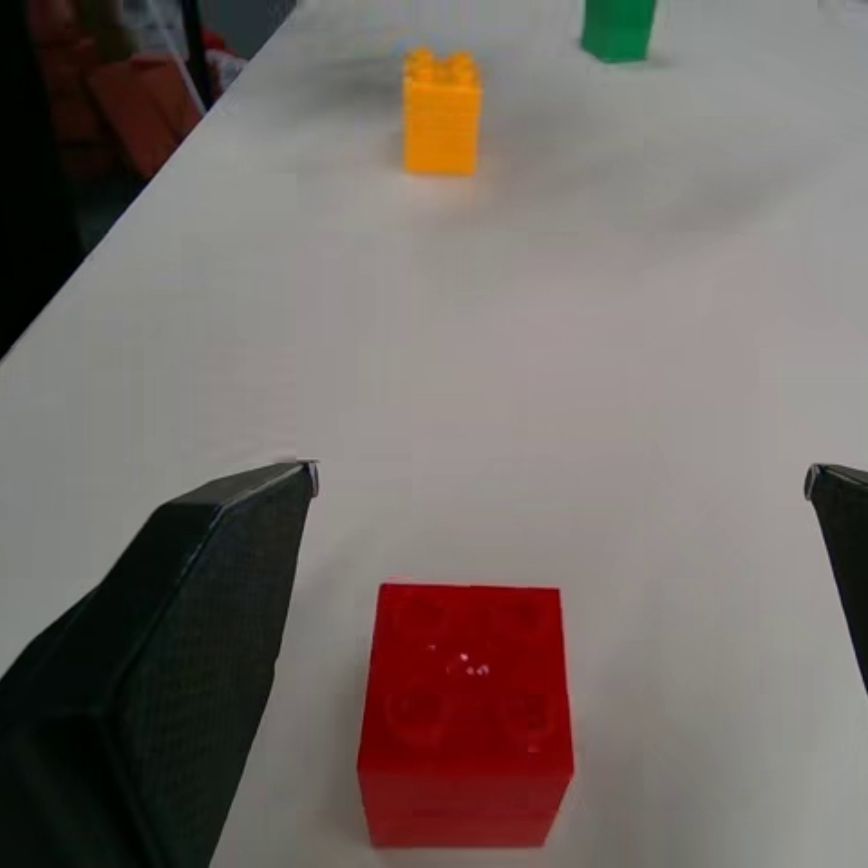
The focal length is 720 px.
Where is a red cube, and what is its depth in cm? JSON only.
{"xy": [465, 742], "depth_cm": 10.6}
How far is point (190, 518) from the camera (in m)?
0.071
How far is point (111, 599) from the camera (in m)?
0.061
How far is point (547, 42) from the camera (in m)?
0.447
